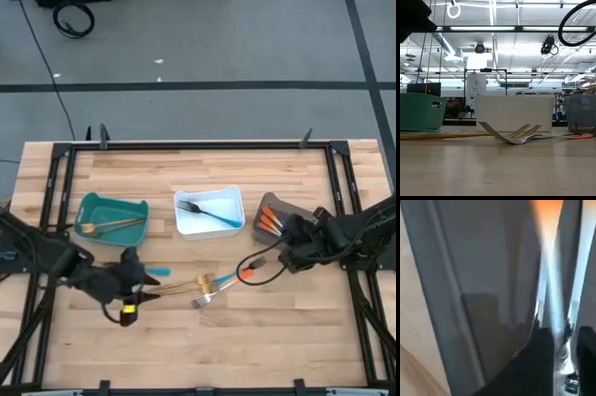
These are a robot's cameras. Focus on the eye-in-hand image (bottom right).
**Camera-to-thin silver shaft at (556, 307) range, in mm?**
164

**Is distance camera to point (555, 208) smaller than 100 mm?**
No.

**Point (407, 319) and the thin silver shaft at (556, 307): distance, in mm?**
79

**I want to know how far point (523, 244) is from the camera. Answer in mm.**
174

